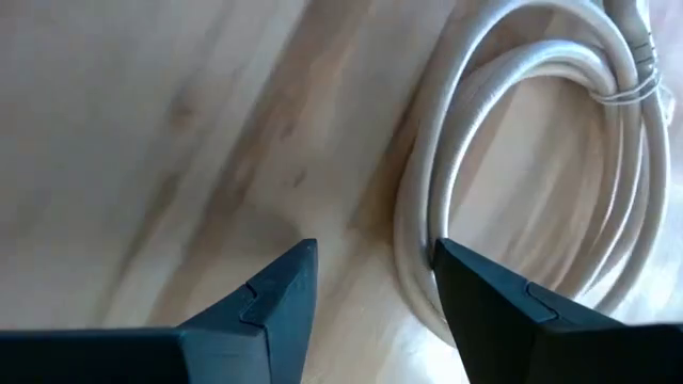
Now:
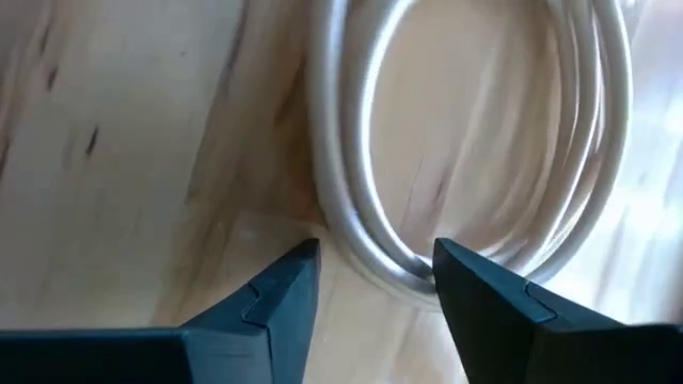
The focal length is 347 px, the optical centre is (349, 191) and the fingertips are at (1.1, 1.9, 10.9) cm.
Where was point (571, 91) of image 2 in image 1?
[611, 179]
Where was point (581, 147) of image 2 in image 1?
[620, 216]
